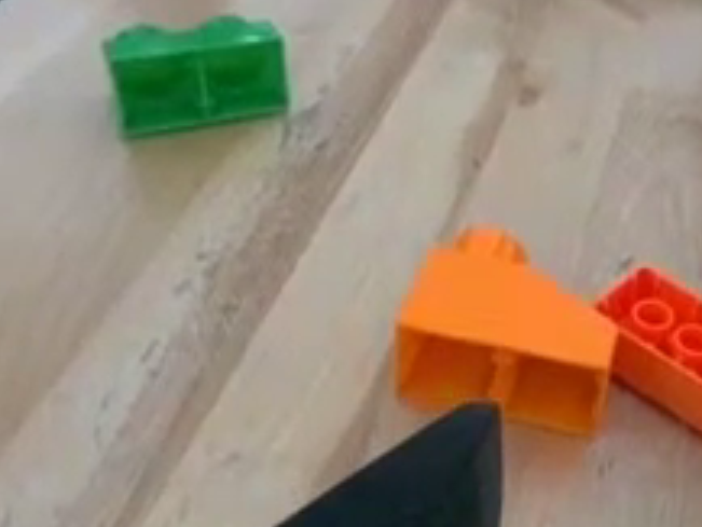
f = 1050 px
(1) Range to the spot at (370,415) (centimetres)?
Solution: around 32.2 centimetres
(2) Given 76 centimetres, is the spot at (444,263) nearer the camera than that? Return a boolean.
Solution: true
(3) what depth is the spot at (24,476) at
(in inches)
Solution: around 12.3 inches
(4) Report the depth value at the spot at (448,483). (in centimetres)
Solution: around 8.4 centimetres
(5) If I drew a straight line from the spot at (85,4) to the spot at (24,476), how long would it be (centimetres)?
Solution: around 26.4 centimetres
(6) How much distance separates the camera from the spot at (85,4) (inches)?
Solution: around 20.0 inches
